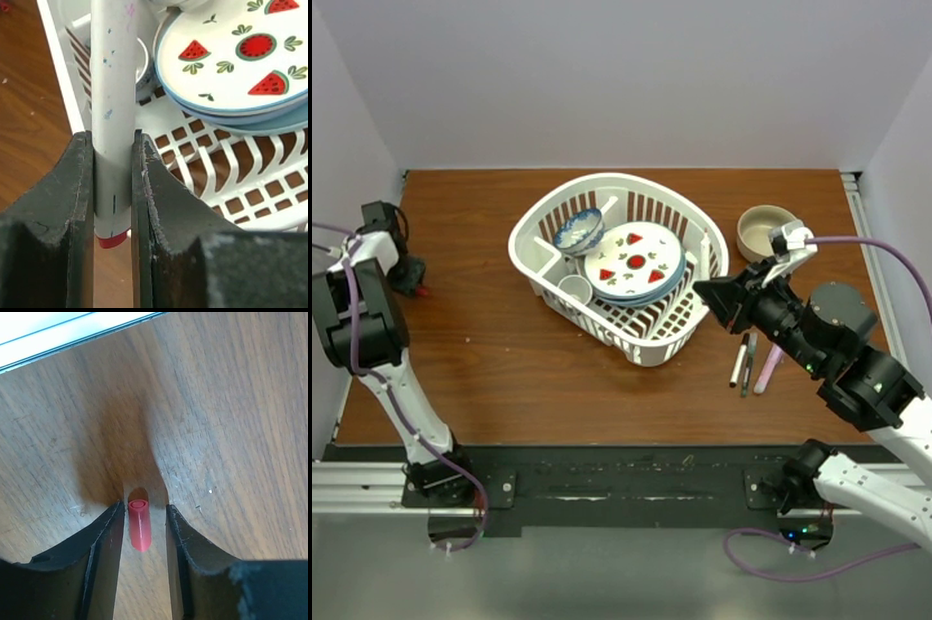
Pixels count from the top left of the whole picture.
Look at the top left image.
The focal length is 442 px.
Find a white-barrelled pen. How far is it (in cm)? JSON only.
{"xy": [111, 38], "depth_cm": 11.1}
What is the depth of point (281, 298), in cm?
3.1
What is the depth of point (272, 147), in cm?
44.7
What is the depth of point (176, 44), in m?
0.502
